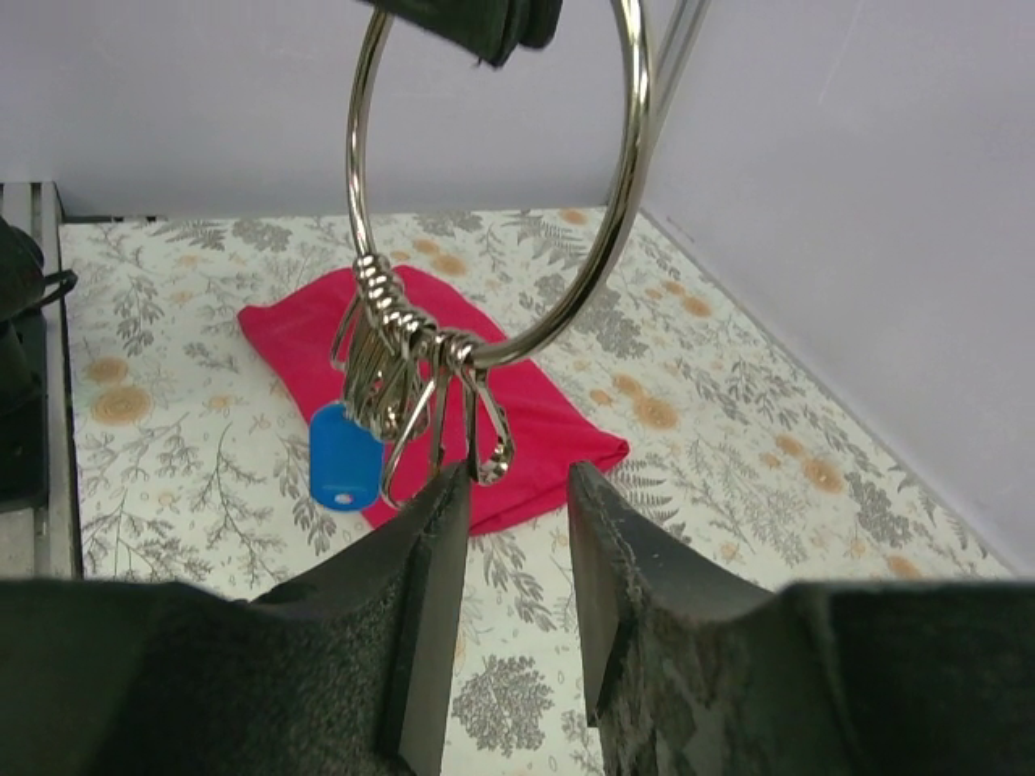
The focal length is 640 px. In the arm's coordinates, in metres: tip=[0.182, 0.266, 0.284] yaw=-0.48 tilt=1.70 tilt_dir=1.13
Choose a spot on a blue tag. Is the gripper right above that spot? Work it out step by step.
Blue tag: pixel (346, 456)
Going straight down, the gripper lands: below the image
Gap right in the image ≈ -0.045 m
Gap up in the image ≈ 0.027 m
Image right, in the arm's axes = (cos(yaw), sin(yaw)) = (cos(-0.48), sin(-0.48)) = (0.887, -0.462)
Image up, in the arm's axes = (-sin(yaw), cos(yaw)) = (0.462, 0.887)
Move = gap right · image right + gap up · image up = -0.045 · (0.887, -0.462) + 0.027 · (0.462, 0.887) = (-0.027, 0.045) m
New position = tip + move = (0.182, 0.266) + (-0.027, 0.045) = (0.155, 0.311) m
Length of the move = √((-0.027)² + 0.045²) = 0.052 m
Lined up (within 0.02 m)? 0.052 ≥ 0.02, so no
